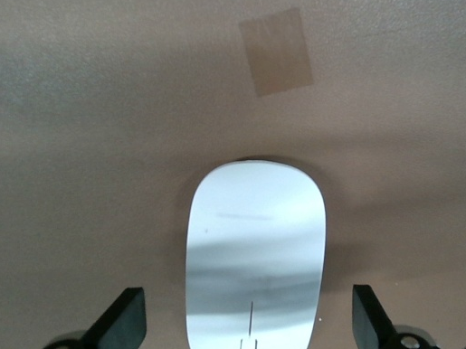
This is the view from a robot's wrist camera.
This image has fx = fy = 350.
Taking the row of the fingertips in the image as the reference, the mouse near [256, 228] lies above it.
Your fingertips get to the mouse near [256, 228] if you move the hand 0.004 m to the right, 0.034 m up and 0.011 m back.
